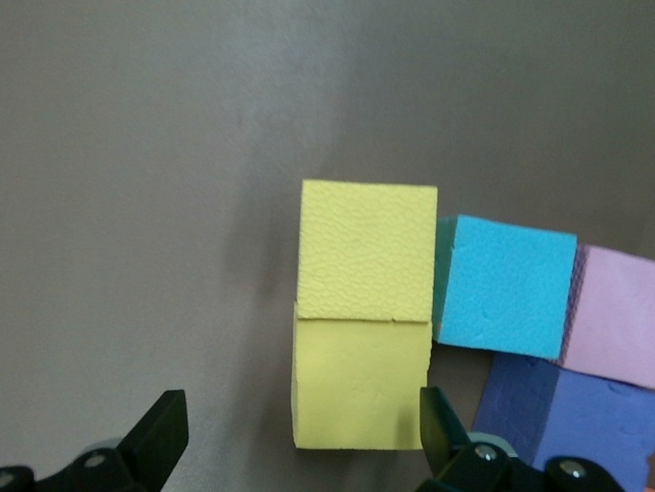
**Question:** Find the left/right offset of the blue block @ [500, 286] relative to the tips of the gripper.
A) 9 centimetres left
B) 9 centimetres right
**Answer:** B) 9 centimetres right

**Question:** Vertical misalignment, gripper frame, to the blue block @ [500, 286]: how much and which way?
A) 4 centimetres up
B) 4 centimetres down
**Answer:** A) 4 centimetres up

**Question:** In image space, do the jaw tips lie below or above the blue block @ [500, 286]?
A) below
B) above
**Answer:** A) below

